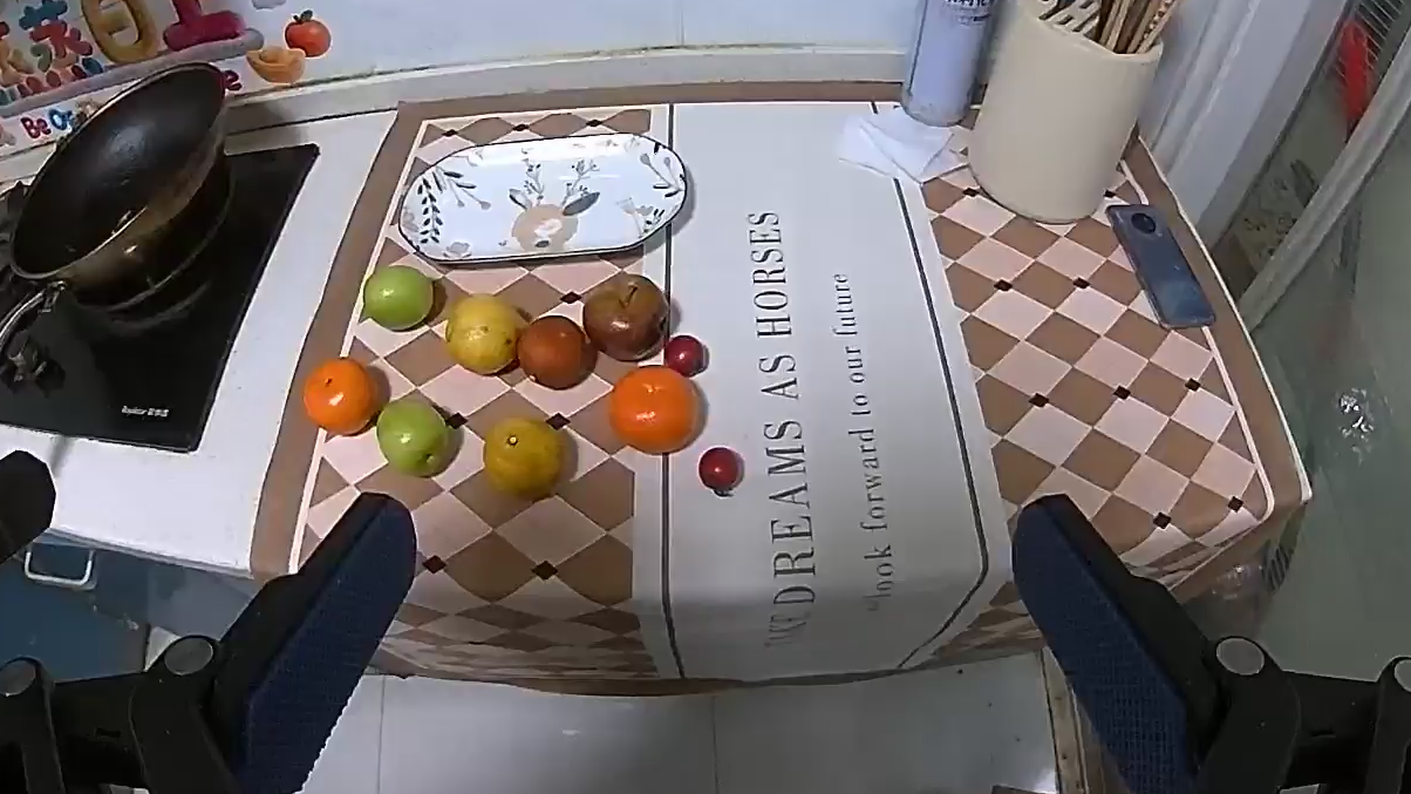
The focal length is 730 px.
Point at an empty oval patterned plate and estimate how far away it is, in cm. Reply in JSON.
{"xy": [437, 241], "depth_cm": 64.3}
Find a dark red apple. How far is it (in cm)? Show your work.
Position in the image: (625, 313)
Edge pixels: (588, 337), (667, 298)
Span in pixels = sqrt((667 - 588)^2 + (337 - 298)^2) = 88 px
Physical span ≈ 6.8 cm
Distance = focal length * physical span / span in pixels = 730 * 6.8 / 88 = 56.4 cm
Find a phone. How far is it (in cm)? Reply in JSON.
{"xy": [1161, 265], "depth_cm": 61.8}
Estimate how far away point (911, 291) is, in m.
0.613
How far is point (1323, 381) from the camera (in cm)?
56.6
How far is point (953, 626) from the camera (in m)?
0.535
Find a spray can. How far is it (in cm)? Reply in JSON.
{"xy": [952, 12], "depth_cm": 64.6}
